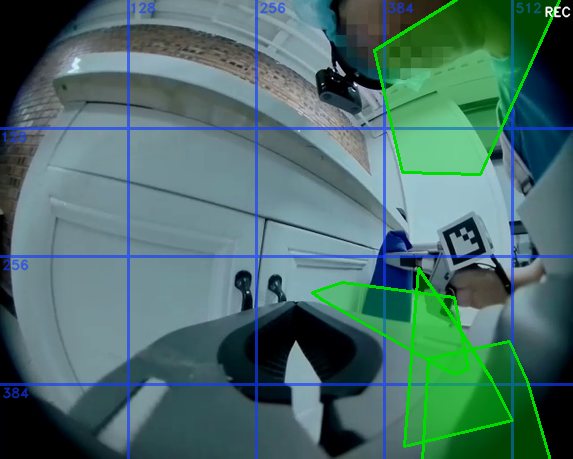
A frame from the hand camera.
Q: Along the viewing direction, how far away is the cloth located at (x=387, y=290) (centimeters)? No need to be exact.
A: 23
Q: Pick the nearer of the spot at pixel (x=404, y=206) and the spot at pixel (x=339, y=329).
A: spot at pixel (x=339, y=329)
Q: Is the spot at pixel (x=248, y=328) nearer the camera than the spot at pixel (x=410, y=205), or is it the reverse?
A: spot at pixel (x=248, y=328)
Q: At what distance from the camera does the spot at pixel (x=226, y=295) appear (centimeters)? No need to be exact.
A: 13
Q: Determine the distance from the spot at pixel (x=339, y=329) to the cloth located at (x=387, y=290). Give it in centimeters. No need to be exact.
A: 25
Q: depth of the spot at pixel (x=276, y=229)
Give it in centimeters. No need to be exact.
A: 16
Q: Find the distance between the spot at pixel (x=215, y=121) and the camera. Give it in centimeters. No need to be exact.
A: 12
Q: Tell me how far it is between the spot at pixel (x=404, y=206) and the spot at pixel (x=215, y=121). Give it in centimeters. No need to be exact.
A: 165
